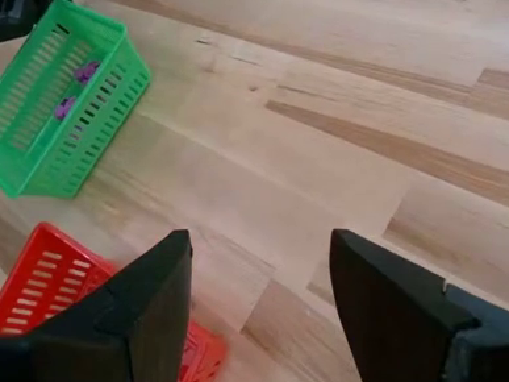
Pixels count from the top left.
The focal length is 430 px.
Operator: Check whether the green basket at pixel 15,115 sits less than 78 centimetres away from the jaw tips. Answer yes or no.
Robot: yes
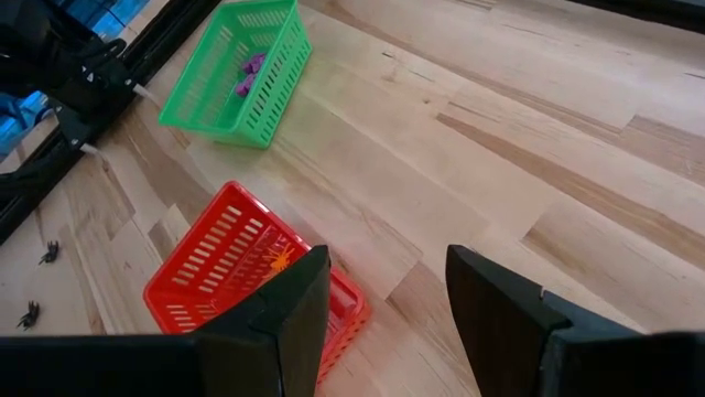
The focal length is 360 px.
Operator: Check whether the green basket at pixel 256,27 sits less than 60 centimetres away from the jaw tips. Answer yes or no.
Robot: yes
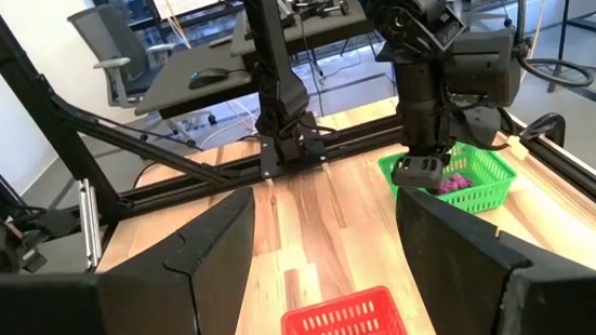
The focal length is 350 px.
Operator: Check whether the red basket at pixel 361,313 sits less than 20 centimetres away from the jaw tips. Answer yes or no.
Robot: no
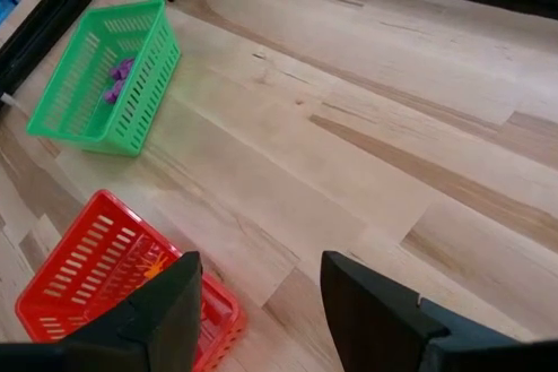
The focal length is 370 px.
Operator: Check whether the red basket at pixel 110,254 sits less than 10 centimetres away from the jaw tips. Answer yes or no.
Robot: no
